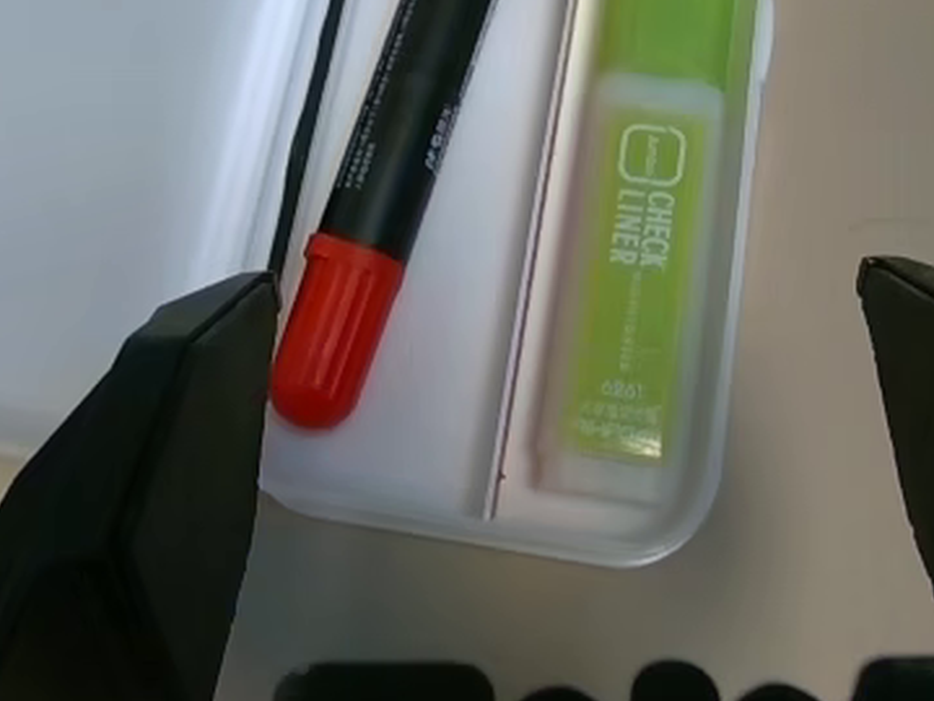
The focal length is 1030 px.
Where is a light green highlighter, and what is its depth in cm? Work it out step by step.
Position in the image: (626, 375)
Edges: (577, 206), (712, 221)
Size in the image = sqrt((712 - 577)^2 + (221 - 206)^2) = 136 px
Physical size ≈ 2.5 cm
Depth = focal length * physical size / size in the image = 1030 * 2.5 / 136 = 18.9 cm
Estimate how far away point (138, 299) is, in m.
0.17
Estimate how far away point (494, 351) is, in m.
0.19
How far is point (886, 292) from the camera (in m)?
0.12
